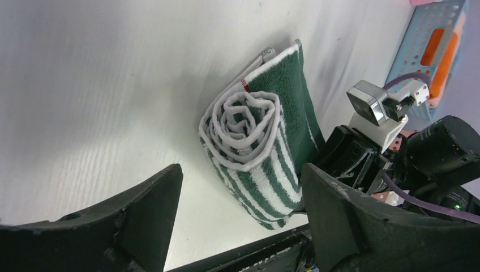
### What about the point at x=244, y=85, within 100 mm of the jaw tips?
yes

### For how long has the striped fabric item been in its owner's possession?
The photo cannot show that.

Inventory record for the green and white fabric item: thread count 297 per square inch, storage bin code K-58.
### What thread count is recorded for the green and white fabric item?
297 per square inch.

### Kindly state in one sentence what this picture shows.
The picture shows a dark two-fingered gripper near a crumpled green and white striped cloth item on a pale surface, with mechanical equipment to the right.

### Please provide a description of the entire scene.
A bunched-up piece of green and white fabric, partly striped, lies on a pale, smooth surface. Two dark gripper fingers extend into view from the bottom edge. On the right are black and white pieces of equipment with a cable, and an orange and light blue object is partly visible in the upper right corner.

